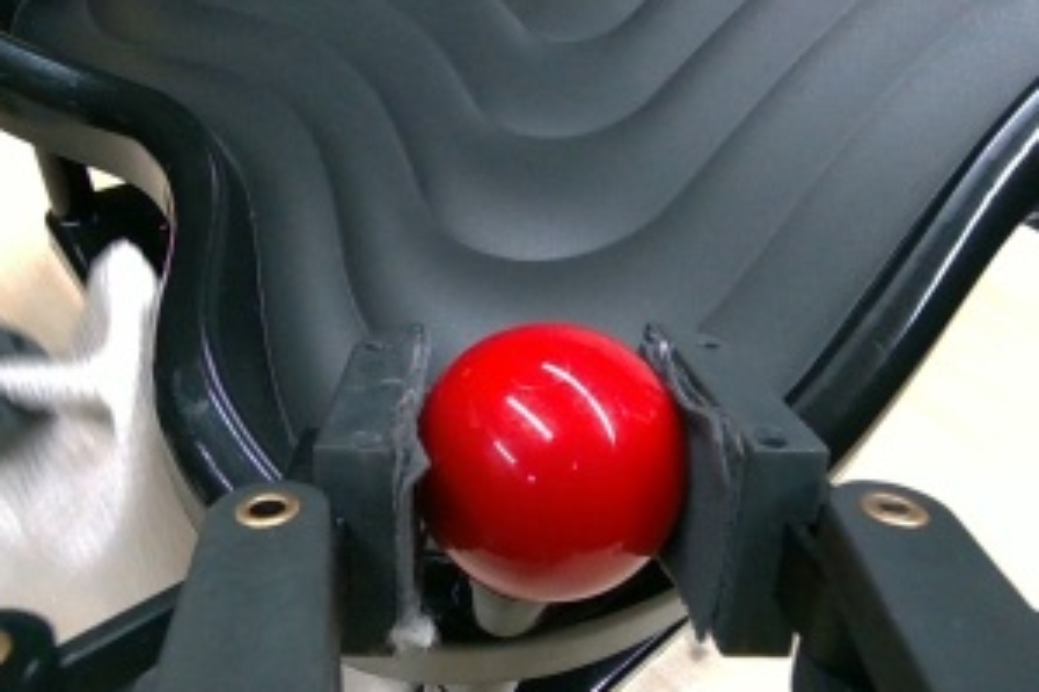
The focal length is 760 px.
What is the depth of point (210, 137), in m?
0.170
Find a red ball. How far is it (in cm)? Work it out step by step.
Location: (550, 457)
Endpoints: (554, 325), (554, 599)
Size in the image = 599 − 325 = 274 px
True size ≈ 3.1 cm
Depth = focal length × true size ÷ size in the image = 760 × 3.1 ÷ 274 = 8.6 cm
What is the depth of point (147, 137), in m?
0.169
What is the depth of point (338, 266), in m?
0.154
